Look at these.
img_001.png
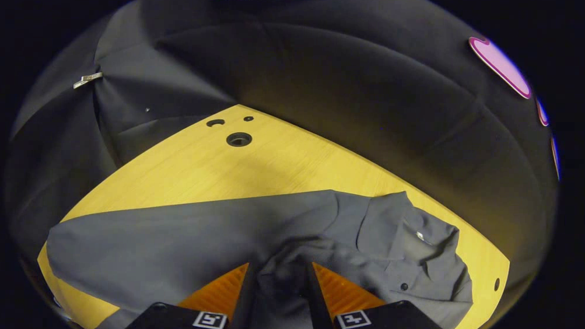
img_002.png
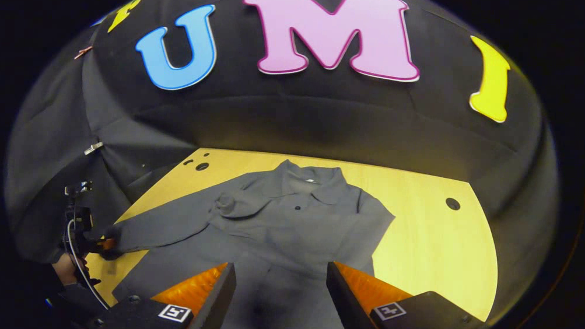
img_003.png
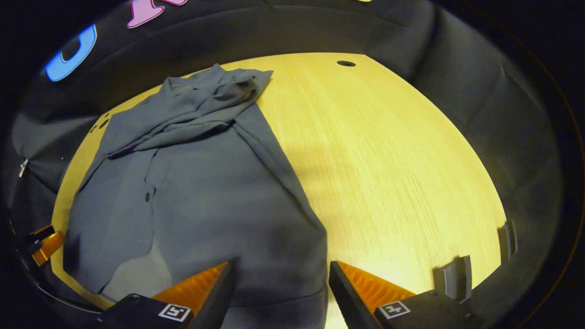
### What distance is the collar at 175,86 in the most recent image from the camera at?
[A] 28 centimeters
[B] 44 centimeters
B

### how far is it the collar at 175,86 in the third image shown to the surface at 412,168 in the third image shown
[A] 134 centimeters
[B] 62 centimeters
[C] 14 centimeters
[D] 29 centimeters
B

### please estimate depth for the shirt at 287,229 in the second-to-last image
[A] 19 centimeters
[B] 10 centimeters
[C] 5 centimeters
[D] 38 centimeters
D

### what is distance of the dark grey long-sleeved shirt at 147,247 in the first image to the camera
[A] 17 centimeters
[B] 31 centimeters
A

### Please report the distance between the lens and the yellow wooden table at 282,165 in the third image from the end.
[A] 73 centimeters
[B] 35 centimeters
B

